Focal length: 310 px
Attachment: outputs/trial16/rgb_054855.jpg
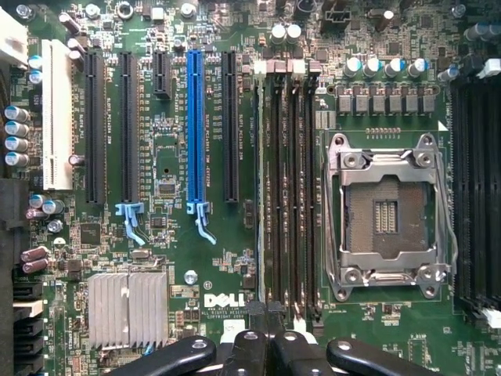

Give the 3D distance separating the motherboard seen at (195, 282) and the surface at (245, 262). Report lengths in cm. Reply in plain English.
The actual distance between the motherboard seen at (195, 282) and the surface at (245, 262) is close to 3.3 cm.
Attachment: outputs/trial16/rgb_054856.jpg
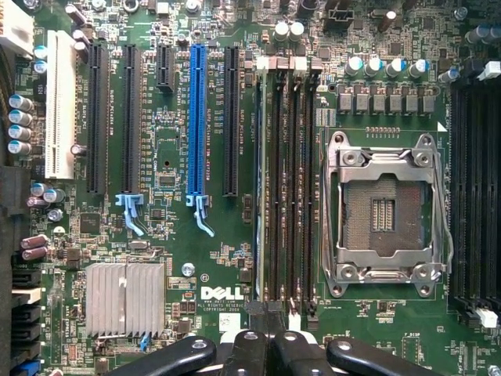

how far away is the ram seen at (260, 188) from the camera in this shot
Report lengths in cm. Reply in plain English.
The estimated depth of the ram seen at (260, 188) from the camera is 19.0 cm.
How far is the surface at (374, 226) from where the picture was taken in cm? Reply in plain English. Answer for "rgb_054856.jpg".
In camera coordinates, the surface at (374, 226) has a depth of 19.1 cm.
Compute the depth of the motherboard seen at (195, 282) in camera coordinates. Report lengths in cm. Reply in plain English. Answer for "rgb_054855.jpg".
The camera depth at the motherboard seen at (195, 282) is 19.0 cm.
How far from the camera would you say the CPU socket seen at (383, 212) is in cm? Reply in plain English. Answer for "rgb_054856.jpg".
The distance from the camera to the CPU socket seen at (383, 212) comes out to 19.2 cm.
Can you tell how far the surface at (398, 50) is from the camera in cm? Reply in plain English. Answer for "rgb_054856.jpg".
In camera coordinates, the surface at (398, 50) has a depth of 19.4 cm.
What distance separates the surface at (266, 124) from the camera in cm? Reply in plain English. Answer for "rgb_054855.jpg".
From where the picture was taken, the surface at (266, 124) is about 19.0 cm away.
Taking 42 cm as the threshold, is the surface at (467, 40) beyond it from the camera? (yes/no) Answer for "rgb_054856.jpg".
no
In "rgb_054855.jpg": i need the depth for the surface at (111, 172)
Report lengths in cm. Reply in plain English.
The estimated depth of the surface at (111, 172) from the camera is 18.9 cm.
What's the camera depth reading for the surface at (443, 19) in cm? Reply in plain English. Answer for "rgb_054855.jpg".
Seen from the camera, the surface at (443, 19) lies at a depth of 19.4 cm.
